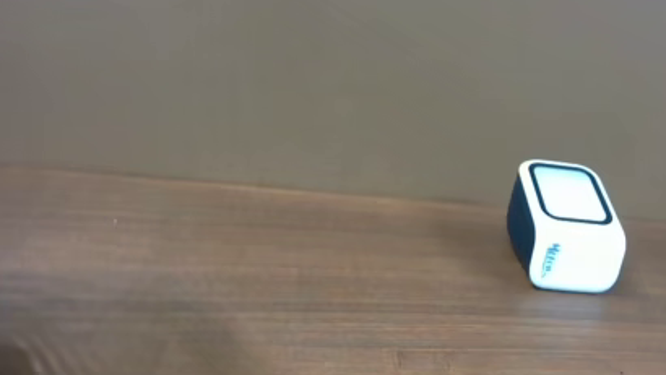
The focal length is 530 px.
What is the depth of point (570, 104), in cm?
60.8
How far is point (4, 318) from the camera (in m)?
0.368
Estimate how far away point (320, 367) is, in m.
0.370
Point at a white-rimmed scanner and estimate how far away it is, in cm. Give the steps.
Position in the image: (562, 221)
Edges: (507, 220), (623, 233)
Span in the image = sqrt((623 - 507)^2 + (233 - 220)^2) = 117 px
Physical span: about 11.6 cm
Distance from the camera = focal length * physical span / span in the image = 530 * 11.6 / 117 = 52.5 cm
